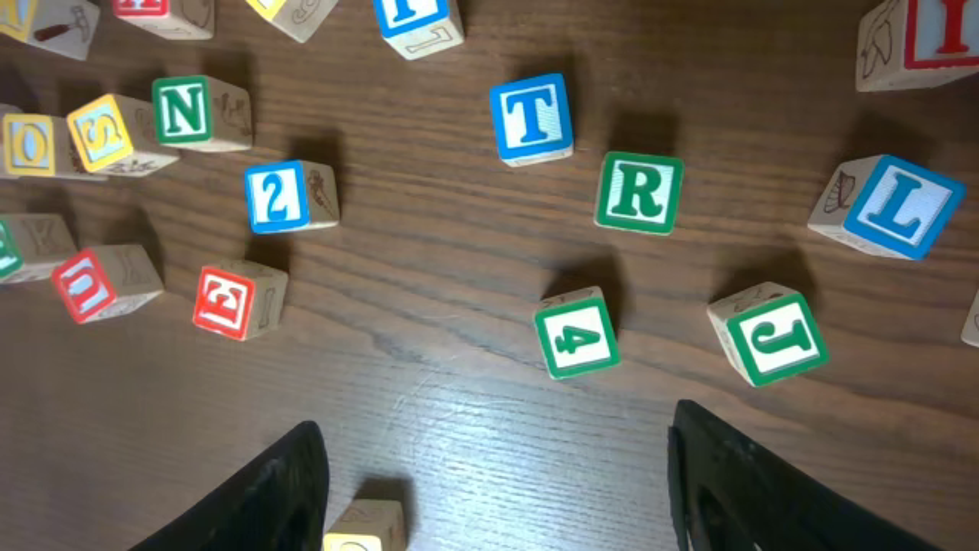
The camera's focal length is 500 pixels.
A vertical partition drawn in the image halfway between the blue-edged block at 291,189 and the cube at 889,201 splits the picture in two. Which part holds the blue-edged block at 291,189: left or right?
left
Suppose the frame gets spun around a half turn. Would the blue-edged block at 291,189 then be to the right or left of the cube at 889,201?
right
